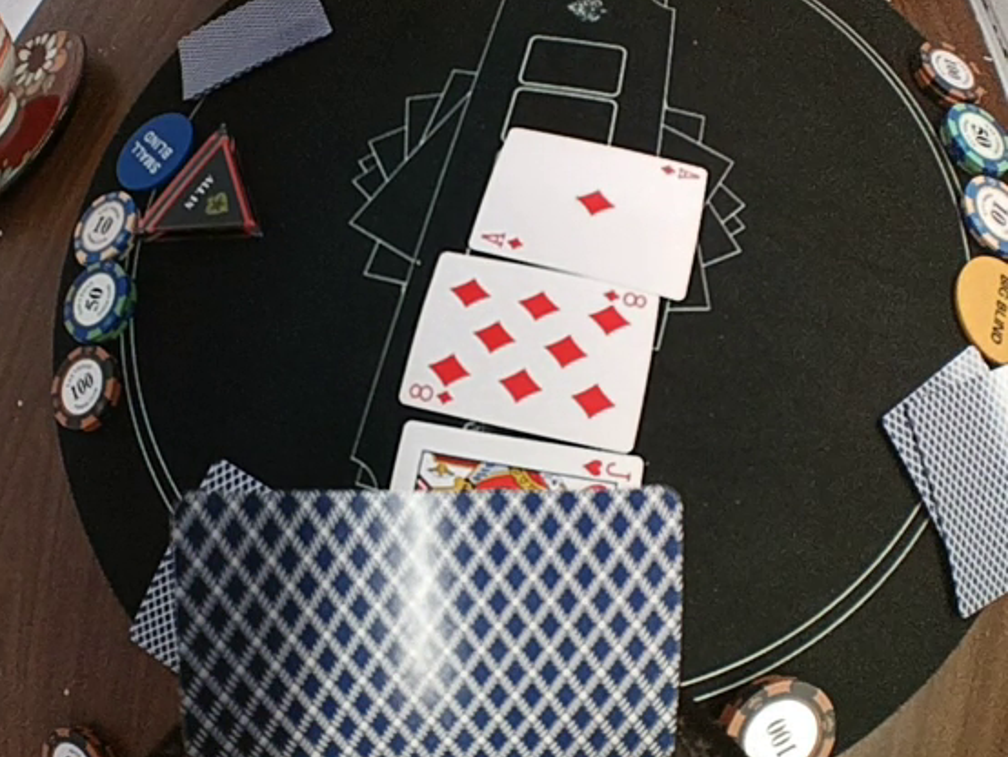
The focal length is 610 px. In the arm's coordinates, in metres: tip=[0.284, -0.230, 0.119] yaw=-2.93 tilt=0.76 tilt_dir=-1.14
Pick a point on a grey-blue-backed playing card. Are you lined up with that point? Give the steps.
Grey-blue-backed playing card: pixel (426, 641)
Where the gripper would land, going straight down: (448, 694)
Gap right in the picture ≈ 0.006 m, after correcting for the viewing angle (in raw pixels, the point is left of the landing spot)
Gap up in the picture ≈ 0.014 m
Picture right, in the arm's axes = (cos(yaw), sin(yaw)) = (cos(-2.93), sin(-2.93)) = (-0.978, -0.210)
Picture up, in the arm's axes = (-sin(yaw), cos(yaw)) = (0.210, -0.978)
Move = gap right · picture right + gap up · picture up = 0.006 · (-0.978, -0.210) + 0.014 · (0.210, -0.978) = (-0.003, -0.015) m
Goal = tip + move = (0.284, -0.230) + (-0.003, -0.015) = (0.281, -0.245) m
Length of the move = √((-0.003)² + (-0.015)²) = 0.015 m
Lined up (within 0.02 m)? 0.015 < 0.02, so yes
